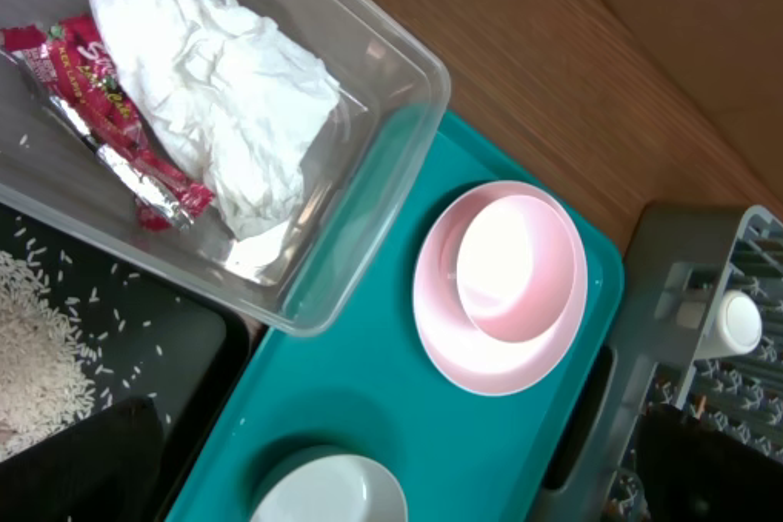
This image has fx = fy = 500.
Query: Which way must you shift to be aligned with the red snack wrapper at (63, 54): left or right? Return JSON.
Result: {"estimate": "left"}
Query: What's the approach distance from the fingertips to the red snack wrapper at (63, 54)? In m, please. Return JSON.
Result: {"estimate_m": 0.220}
Query: How far above or below the gripper's pointing line does the red snack wrapper at (63, 54) sit in the in-hand camera? In m, please. Return JSON. Count down as positive.
Result: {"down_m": -0.047}
